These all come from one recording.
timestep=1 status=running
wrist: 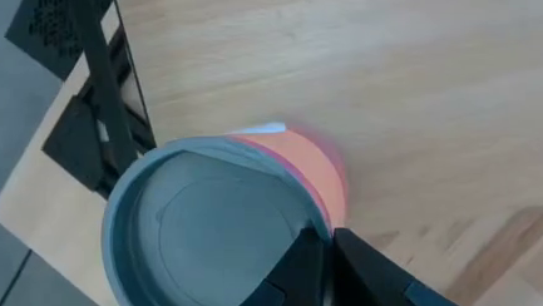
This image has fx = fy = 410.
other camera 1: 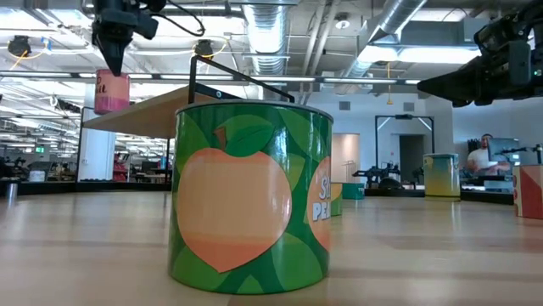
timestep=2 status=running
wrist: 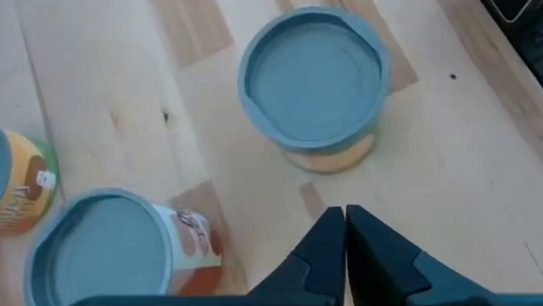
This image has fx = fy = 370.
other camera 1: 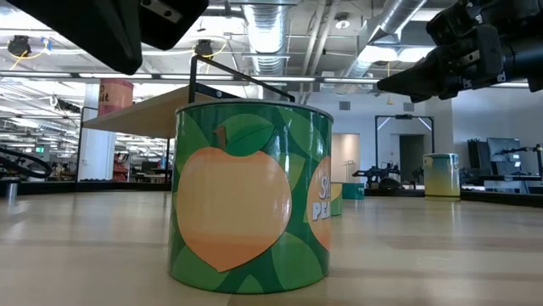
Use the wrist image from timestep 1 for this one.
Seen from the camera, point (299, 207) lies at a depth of 108 mm.
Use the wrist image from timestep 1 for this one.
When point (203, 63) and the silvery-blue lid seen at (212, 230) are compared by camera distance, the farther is point (203, 63).
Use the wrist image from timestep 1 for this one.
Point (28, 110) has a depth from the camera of 1367 mm.
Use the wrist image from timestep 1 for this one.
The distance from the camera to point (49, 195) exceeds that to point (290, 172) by 287 mm.
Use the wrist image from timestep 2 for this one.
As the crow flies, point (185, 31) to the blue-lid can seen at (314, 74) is 119 mm.
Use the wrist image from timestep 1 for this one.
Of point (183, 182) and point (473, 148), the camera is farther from point (473, 148).
